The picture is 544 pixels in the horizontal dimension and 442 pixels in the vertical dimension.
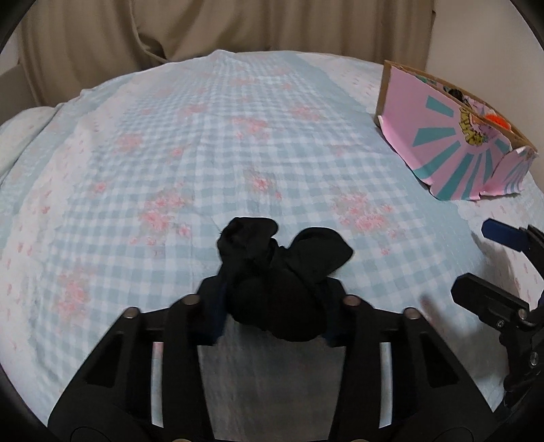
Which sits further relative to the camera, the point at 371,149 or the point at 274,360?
the point at 371,149

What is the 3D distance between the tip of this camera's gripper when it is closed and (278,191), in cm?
6.0

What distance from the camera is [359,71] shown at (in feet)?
1.623

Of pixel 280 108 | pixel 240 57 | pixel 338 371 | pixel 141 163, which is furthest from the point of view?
pixel 240 57

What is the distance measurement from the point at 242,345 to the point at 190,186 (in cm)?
12.9

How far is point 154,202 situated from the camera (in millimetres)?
154

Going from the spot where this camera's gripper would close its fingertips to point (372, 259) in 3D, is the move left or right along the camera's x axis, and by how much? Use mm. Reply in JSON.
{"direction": "right", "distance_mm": 68}

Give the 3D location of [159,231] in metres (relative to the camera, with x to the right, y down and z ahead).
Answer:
(-0.083, 0.017, 0.137)

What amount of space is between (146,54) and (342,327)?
95.5 centimetres

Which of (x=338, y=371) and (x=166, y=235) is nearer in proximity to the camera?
(x=338, y=371)

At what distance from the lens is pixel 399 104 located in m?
0.201

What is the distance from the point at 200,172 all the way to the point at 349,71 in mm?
540

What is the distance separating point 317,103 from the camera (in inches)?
11.80

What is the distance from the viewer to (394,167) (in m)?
0.199

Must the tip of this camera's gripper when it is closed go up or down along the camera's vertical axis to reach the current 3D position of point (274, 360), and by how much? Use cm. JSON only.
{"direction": "down", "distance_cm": 4.4}

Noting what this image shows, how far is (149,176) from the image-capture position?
0.572ft

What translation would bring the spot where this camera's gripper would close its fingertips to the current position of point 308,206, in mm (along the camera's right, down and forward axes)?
(28, -36, 27)

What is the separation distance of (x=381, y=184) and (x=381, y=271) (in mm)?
92

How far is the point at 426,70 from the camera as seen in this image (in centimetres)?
67.3

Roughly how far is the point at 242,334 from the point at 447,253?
0.549 ft

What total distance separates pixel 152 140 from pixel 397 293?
291 millimetres

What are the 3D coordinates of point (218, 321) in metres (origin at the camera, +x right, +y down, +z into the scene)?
(-0.021, 0.043, 0.070)

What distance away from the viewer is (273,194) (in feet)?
0.537

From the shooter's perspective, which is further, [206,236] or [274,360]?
[206,236]

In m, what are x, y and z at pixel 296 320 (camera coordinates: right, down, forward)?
(0.010, 0.045, 0.074)

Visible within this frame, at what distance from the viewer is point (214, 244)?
0.132 metres

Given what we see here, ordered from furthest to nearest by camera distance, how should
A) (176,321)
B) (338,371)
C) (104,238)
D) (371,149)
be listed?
1. (371,149)
2. (104,238)
3. (338,371)
4. (176,321)
